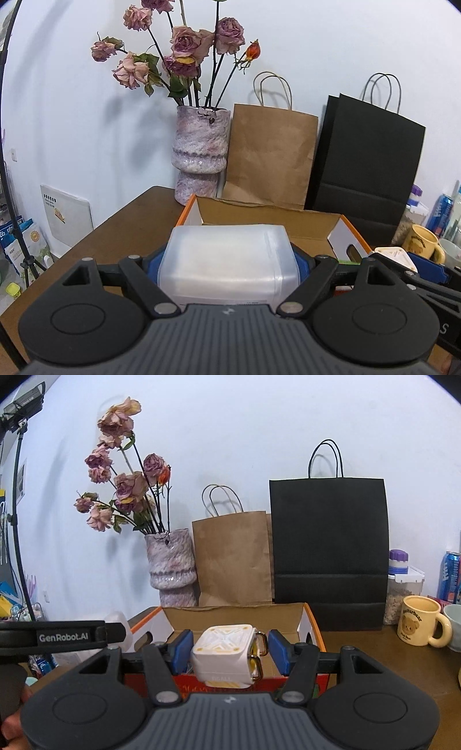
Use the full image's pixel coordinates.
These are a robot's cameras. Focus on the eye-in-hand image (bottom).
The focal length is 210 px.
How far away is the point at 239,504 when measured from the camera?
1.791 ft

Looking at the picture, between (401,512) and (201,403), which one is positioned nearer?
(401,512)

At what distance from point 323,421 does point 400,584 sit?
44.8cm

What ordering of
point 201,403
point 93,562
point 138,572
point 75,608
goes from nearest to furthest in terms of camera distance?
point 201,403, point 138,572, point 93,562, point 75,608

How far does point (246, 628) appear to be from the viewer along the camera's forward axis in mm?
138

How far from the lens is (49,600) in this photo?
111.7cm

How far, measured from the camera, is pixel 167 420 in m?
0.530

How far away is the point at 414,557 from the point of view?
1.375 feet

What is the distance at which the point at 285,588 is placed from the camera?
44.9 cm

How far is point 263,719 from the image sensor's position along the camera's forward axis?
0.153 ft

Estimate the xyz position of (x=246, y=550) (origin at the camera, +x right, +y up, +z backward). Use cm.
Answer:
(3.5, 7.8, -50.7)

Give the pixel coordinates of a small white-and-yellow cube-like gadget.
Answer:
[223,652]

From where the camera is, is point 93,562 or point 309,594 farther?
point 93,562

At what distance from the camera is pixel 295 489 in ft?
1.295

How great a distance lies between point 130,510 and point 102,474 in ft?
0.599

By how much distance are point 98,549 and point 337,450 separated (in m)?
0.931

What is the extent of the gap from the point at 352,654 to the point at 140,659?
0.095 m

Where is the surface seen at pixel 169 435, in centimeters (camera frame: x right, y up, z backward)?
(-19.7, 47.1, -54.4)
